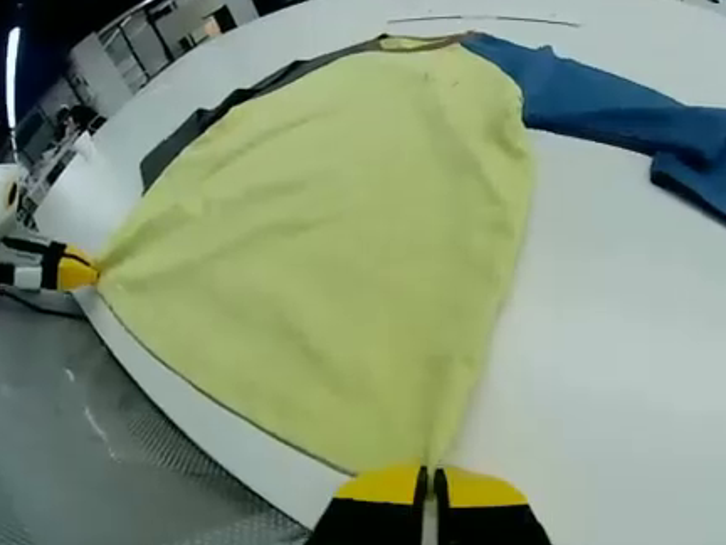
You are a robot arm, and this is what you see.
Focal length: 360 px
How far is it from the blue sleeve at (651, 138) over to pixel (481, 93)?
(A) 293 mm
(B) 134 mm
(C) 198 mm
(B)
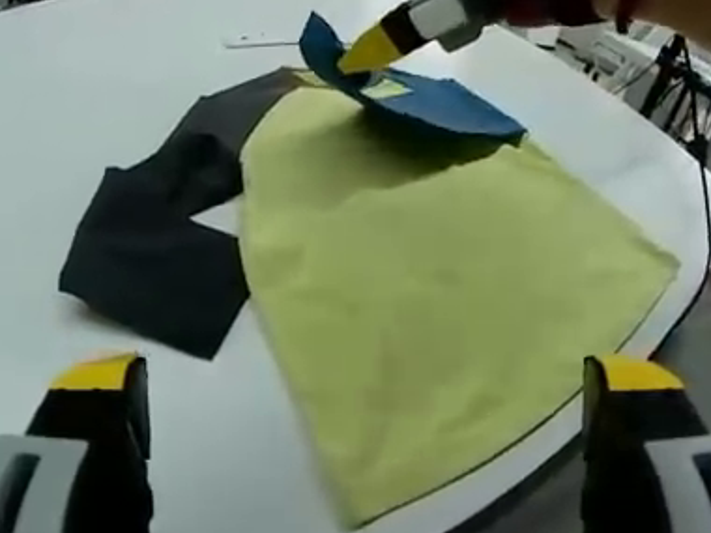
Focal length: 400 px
How far is it from the blue sleeve at (448, 103) over to the yellow-green garment at (438, 262)?
(A) 251 mm
(B) 388 mm
(A)
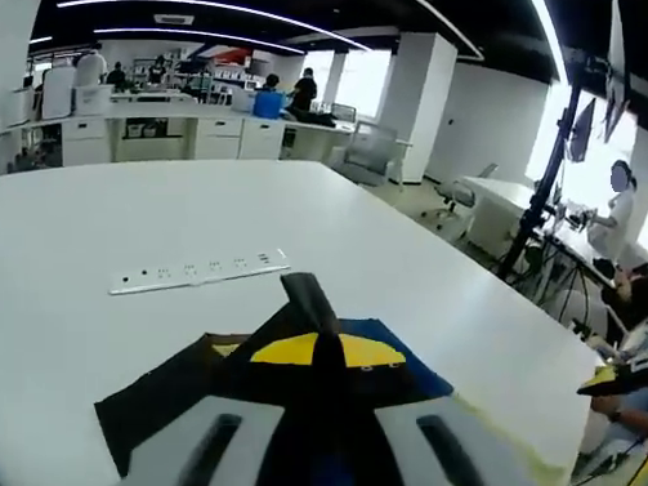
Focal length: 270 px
How far is it from the white power strip at (200, 273) over to pixel (168, 236)?
(A) 123 mm
(B) 59 mm
(A)
